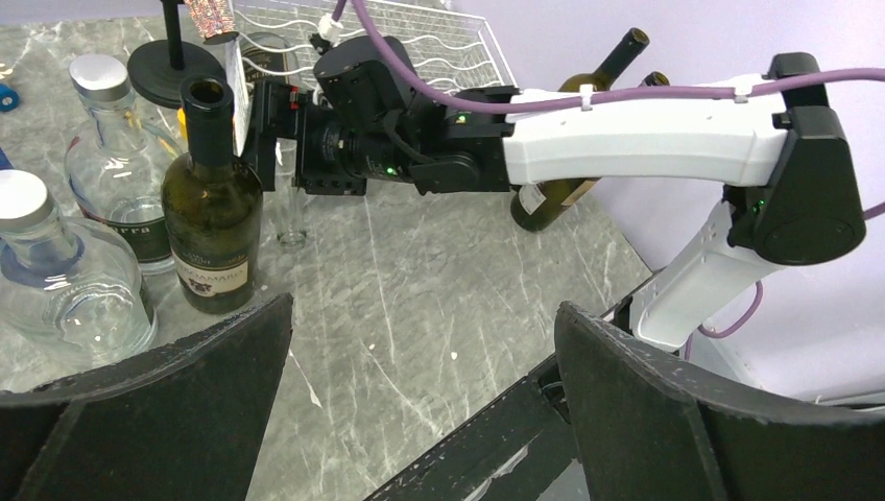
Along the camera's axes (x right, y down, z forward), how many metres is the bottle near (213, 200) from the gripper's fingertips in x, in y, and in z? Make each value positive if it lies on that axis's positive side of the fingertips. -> (-0.163, -0.057, 0.184)
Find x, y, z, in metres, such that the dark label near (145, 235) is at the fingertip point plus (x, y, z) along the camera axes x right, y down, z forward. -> (-0.266, -0.034, 0.261)
